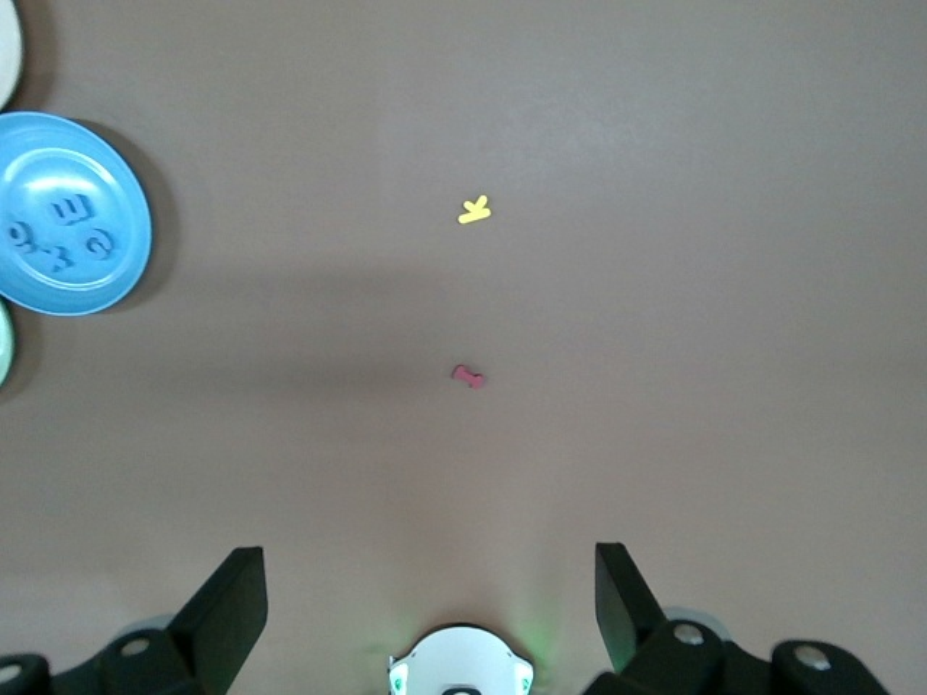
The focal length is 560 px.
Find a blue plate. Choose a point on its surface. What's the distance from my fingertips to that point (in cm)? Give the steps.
Where the fingertips would meet: pixel (429, 553), depth ≈ 16.4 cm
Blue plate: pixel (76, 217), depth ≈ 57.3 cm
Ahead = object depth - fingertip depth = 57.3 - 16.4 = 40.9 cm
Right of the fingertips ≈ -39.2 cm
Down from the fingertips ≈ -19.6 cm
Distance = √(ahead² + right² + down²) = √(40.9² + (-39.2)² + (-19.6)²) = 59.9 cm
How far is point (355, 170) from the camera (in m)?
0.571
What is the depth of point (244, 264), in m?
0.596
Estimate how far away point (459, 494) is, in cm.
67.7
